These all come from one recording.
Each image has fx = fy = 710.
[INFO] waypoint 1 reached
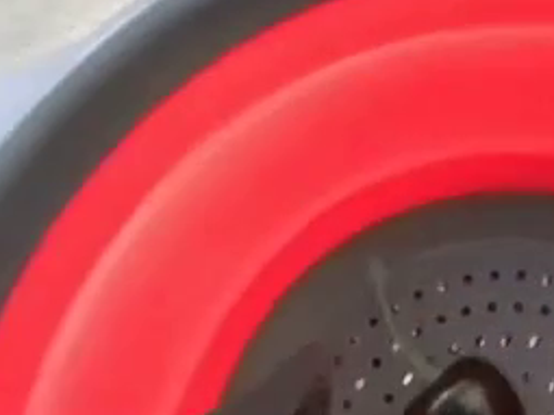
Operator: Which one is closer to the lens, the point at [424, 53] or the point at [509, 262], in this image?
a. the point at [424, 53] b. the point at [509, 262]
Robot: a.
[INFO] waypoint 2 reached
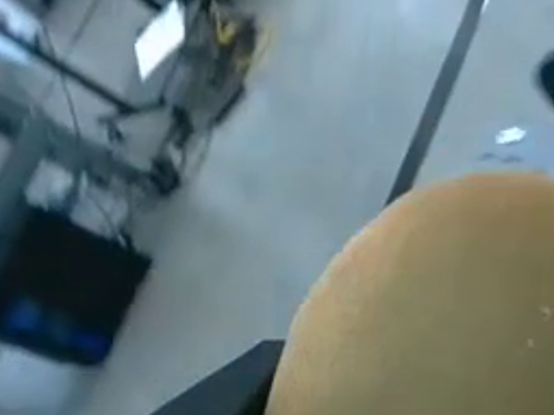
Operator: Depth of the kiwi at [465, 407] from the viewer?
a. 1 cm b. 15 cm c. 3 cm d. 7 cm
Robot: d.
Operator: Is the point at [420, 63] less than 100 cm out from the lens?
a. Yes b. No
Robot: b.
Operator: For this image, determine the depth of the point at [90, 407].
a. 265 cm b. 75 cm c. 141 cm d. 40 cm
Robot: a.
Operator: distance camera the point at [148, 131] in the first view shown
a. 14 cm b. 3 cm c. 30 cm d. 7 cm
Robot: a.
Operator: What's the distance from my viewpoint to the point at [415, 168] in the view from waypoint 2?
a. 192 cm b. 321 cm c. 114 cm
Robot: a.
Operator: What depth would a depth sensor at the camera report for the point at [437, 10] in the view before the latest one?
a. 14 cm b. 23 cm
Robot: a.
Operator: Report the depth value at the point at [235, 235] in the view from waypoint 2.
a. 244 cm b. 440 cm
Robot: a.
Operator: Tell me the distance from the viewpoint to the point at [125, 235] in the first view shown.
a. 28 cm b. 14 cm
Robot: b.
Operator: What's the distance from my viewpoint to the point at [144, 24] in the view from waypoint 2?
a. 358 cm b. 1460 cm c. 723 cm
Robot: a.
